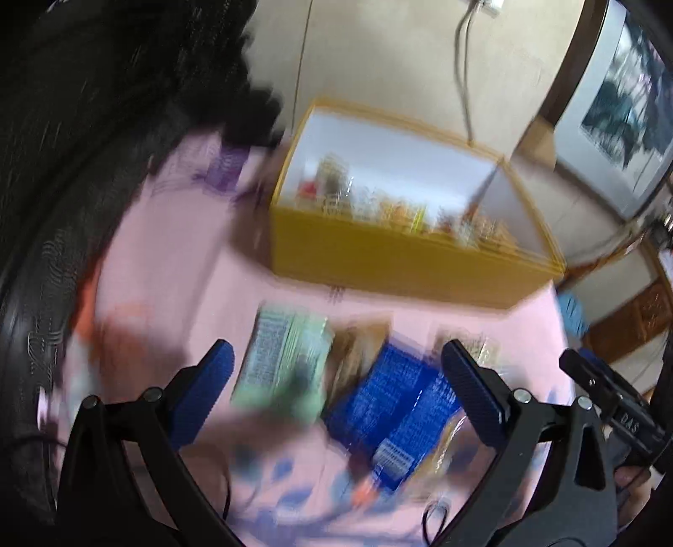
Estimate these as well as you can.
**Is the camera closer to the spot at pixel (144, 362) than to the spot at pixel (433, 128)? Write 1 for yes and 0 for no.**
1

**Which sits further from the lens, the spot at pixel (348, 261) or the spot at pixel (245, 232)?**
the spot at pixel (245, 232)

**Where along the depth axis is the spot at pixel (348, 117), counting from the camera? In cm, please.**
around 32.4 centimeters

**From the spot at pixel (166, 142), how far is the spot at pixel (257, 258)? In cm, please.**
around 23.9 centimeters

**Distance from the spot at pixel (433, 128) to the spot at pixel (245, 232)? In cm, please.**
around 40.2 centimeters

